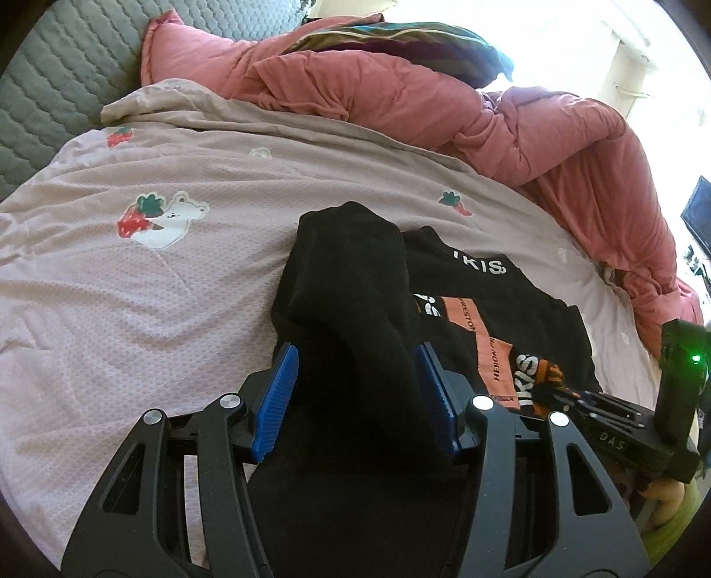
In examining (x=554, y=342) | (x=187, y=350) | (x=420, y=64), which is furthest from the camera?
(x=420, y=64)

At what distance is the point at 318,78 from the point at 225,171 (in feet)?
0.799

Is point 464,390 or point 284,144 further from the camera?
point 284,144

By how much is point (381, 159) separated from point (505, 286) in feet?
0.944

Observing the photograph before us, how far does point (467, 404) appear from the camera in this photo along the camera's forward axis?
0.074 m

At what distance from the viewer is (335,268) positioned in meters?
0.149

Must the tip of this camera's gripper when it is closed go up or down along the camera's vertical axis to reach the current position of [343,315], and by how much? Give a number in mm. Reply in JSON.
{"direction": "up", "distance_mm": 20}

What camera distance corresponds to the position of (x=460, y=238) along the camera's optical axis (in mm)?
346

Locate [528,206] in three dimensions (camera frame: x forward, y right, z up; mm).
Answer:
(491, 375, 166)

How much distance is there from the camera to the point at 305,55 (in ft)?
1.200

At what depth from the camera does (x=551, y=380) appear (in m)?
0.177

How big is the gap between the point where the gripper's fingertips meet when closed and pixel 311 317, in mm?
30

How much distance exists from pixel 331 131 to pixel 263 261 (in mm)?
313

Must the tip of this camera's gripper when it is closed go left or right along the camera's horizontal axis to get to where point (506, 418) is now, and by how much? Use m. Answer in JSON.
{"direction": "right", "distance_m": 0.045}

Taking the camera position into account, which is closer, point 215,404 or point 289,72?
point 215,404

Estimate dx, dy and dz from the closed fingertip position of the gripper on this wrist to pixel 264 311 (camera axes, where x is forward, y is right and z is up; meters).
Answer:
(0.061, -0.066, 0.014)

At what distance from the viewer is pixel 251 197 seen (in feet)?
0.890

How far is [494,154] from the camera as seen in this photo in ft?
1.460

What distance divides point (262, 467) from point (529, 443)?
124 millimetres

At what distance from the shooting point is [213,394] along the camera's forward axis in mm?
135

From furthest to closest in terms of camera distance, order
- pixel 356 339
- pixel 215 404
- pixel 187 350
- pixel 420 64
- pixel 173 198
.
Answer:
pixel 420 64 > pixel 173 198 > pixel 187 350 > pixel 356 339 > pixel 215 404

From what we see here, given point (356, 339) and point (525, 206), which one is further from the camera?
point (525, 206)

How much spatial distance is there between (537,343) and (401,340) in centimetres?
21.8

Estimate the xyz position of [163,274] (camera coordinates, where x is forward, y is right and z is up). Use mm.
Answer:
(179, -152, 7)

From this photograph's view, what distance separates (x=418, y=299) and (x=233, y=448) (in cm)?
18.6

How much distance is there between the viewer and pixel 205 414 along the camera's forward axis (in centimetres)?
6.7

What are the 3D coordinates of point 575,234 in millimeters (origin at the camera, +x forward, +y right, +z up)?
(504, 542, 122)
